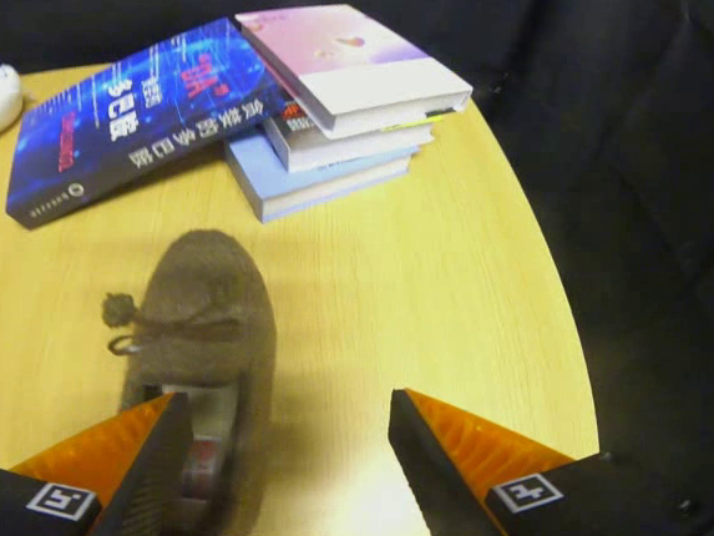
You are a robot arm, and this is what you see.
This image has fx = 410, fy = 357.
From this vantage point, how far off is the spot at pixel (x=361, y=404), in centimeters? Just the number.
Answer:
25.9
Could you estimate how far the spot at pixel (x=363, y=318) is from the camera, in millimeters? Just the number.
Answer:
298
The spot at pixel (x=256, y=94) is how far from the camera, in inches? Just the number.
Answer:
11.5
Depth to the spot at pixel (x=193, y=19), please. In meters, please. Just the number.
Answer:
0.479
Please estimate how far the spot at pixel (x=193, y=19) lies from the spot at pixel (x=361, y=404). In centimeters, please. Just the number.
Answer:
63.3
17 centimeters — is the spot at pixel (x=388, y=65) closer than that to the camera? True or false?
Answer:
False
